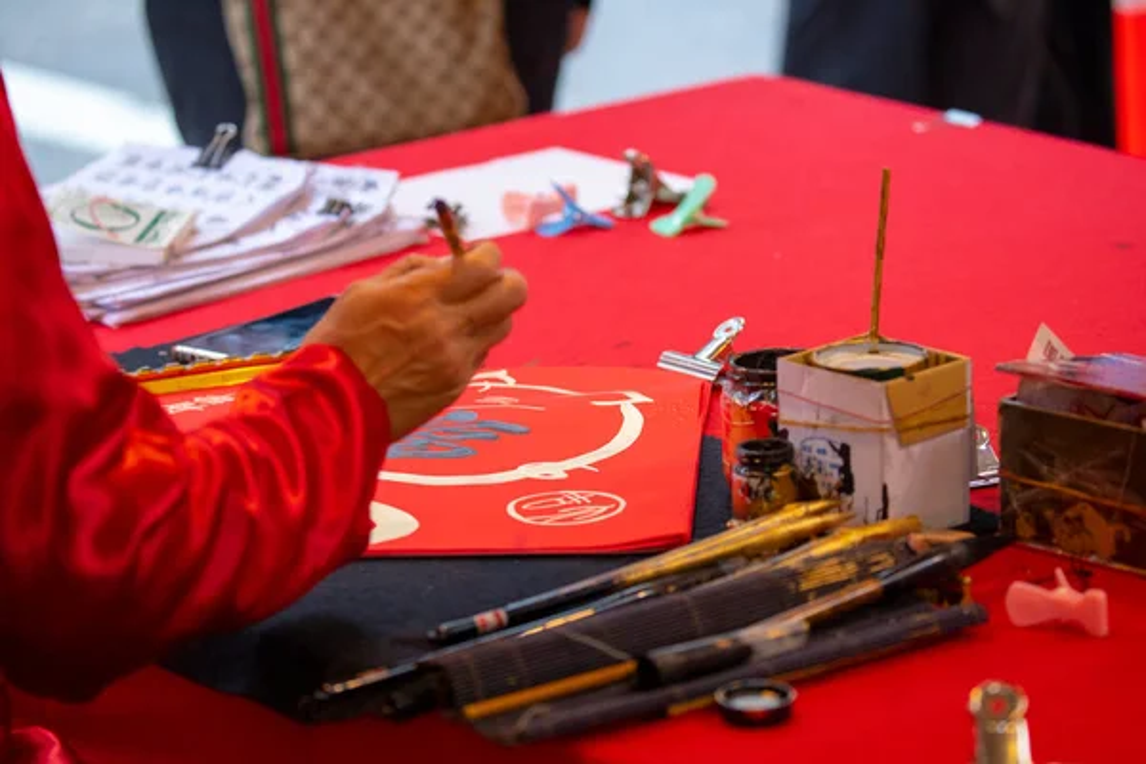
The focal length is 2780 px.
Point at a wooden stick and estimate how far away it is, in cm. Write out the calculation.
Pixel: (879, 256)
Edge pixels: (873, 350), (887, 169)
Apparent span = √((887 − 873)² + (350 − 169)²) = 182 px
True span ≈ 9.5 cm
Depth = focal length × true span ÷ apparent span = 2780 × 9.5 ÷ 182 = 145.1 cm
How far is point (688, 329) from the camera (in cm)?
181.8
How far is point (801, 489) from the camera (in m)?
1.436
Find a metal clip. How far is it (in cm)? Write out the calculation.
Pixel: (705, 354)
Edge pixels: (665, 369), (743, 327)
Apparent span = √((743 − 665)² + (369 − 327)²) = 89 px
True span ≈ 5.5 cm
Depth = focal length × true span ÷ apparent span = 2780 × 5.5 ÷ 89 = 171.8 cm
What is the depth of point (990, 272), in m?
1.905
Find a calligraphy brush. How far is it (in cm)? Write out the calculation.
Pixel: (782, 665)
Edge pixels: (480, 730), (984, 612)
Apparent span = √((984 − 480)² + (730 − 612)²) = 518 px
True span ≈ 24.1 cm
Depth = focal length × true span ÷ apparent span = 2780 × 24.1 ÷ 518 = 129.3 cm
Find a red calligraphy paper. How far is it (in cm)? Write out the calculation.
Pixel: (533, 465)
Edge pixels: (182, 426), (698, 461)
Apparent span = √((698 − 182)² + (461 − 426)²) = 517 px
True span ≈ 28.4 cm
Depth = focal length × true span ÷ apparent span = 2780 × 28.4 ÷ 517 = 152.7 cm
